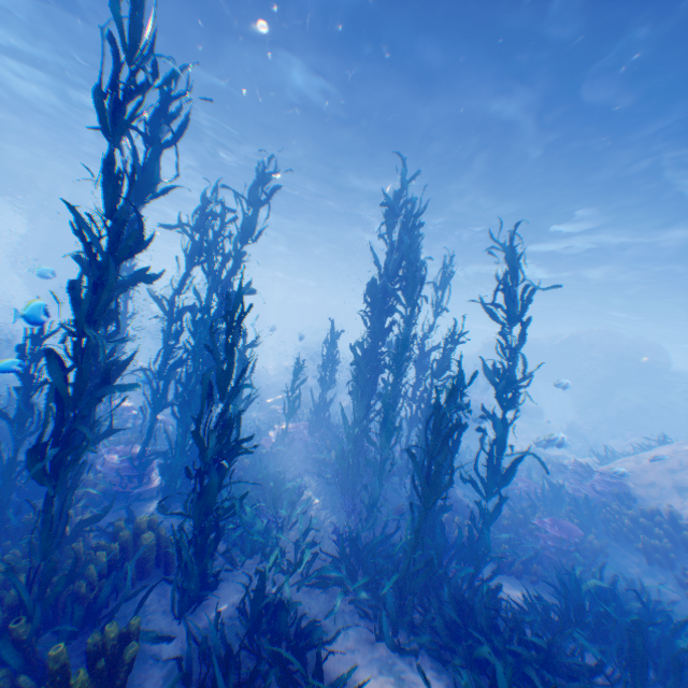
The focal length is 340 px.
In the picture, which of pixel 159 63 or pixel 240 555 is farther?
pixel 159 63

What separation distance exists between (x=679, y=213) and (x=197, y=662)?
21435 millimetres

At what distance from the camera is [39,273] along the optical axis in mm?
10211

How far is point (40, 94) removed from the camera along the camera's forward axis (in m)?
14.8

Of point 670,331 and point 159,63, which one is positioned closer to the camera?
point 159,63

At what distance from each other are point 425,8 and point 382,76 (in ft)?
7.87

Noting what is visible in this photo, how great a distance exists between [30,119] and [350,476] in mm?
23253

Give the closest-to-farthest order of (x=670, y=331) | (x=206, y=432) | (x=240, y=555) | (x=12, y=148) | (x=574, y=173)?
(x=206, y=432), (x=240, y=555), (x=574, y=173), (x=12, y=148), (x=670, y=331)

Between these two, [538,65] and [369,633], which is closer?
[369,633]

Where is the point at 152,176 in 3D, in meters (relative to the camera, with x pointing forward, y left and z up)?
(5.20, 2.90, 2.52)

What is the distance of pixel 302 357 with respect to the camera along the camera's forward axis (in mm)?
51625

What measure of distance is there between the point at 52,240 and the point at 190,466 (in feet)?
98.0

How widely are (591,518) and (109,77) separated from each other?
22097 mm

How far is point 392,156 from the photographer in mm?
14500

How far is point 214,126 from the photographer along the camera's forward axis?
48.5 ft

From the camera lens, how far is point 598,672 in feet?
15.1

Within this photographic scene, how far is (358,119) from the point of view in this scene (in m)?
12.6

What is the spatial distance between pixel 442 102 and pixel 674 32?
5459 millimetres

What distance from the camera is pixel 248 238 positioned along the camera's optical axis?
8195 mm

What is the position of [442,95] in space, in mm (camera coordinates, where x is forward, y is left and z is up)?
(10742, -3072, 7771)

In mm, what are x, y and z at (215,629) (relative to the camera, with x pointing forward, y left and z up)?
(4051, 1513, -3361)

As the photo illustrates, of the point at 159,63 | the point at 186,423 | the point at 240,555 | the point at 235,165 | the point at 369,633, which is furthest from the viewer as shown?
the point at 235,165

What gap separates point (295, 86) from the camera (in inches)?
455
